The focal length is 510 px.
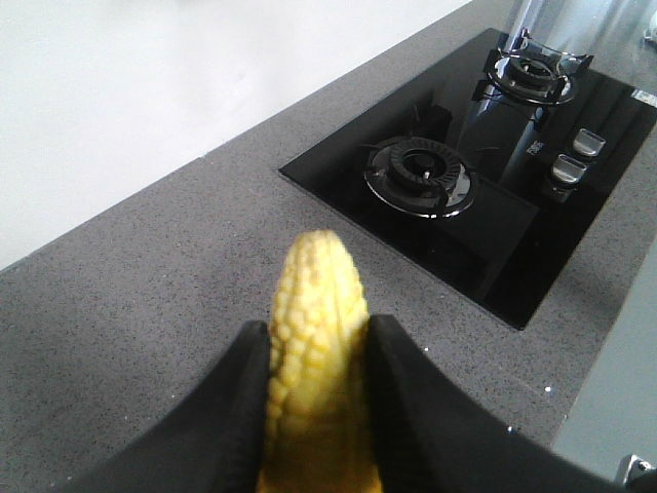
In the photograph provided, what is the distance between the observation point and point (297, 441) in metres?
0.106

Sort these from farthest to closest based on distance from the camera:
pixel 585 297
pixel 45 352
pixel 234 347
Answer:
pixel 585 297 → pixel 45 352 → pixel 234 347

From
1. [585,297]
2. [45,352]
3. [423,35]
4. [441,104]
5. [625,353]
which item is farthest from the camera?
[423,35]

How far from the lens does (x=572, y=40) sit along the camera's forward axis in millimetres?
1032

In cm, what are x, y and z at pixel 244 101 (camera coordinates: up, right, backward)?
(18.9, -11.2, -77.3)

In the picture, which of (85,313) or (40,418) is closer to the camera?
(40,418)

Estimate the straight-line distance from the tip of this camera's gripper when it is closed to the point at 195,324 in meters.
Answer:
0.477

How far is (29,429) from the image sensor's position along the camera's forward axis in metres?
0.482

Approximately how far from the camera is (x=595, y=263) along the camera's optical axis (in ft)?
2.257

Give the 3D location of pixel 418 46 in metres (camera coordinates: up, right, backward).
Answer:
(0.365, 0.204, -1.044)

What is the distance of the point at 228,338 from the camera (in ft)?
1.839

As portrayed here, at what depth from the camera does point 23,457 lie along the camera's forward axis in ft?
1.524

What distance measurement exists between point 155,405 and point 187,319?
9.9 cm

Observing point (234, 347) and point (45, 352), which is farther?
point (45, 352)

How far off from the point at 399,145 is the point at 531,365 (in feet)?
1.164

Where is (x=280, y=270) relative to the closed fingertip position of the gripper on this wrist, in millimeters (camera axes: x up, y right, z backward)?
(-27, -47, -510)

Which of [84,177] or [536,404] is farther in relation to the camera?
[84,177]

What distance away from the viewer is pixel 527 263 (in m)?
0.672

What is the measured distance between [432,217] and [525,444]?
64.9cm

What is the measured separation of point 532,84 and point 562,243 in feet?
1.251

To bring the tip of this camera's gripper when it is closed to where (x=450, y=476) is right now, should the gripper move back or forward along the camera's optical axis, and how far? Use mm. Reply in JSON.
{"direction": "back", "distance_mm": 59}

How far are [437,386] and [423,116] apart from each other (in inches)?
32.78

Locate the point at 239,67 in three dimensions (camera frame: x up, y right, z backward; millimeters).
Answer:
(225, -112, -726)

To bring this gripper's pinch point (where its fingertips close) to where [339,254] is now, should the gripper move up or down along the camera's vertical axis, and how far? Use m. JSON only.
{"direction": "up", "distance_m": 0.023}

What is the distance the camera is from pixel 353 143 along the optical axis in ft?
2.646

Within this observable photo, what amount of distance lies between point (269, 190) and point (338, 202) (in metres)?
0.100

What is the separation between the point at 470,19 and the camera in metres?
1.151
